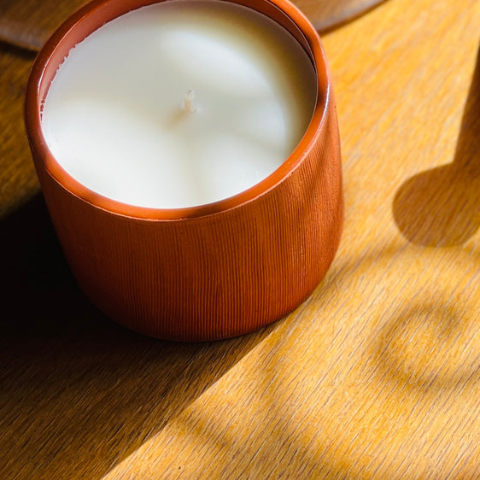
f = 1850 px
How wide does the white candle wax measure? Measure in cm. Round it. Spell it out. Seven centimetres.
Quick check: how far is the terracotta candle vessel at (188, 152) from the orange ceramic rim at (142, 0)? Measure in cm. Round it. Spell it out. Five centimetres.
